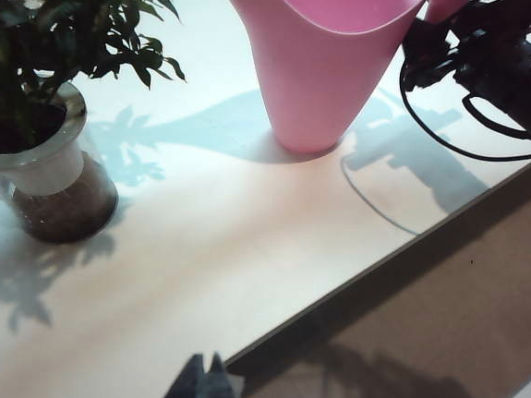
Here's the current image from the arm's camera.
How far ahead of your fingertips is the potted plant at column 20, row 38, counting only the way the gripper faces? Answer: 24.5 cm
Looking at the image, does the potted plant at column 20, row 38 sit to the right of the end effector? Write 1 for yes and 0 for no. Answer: 0
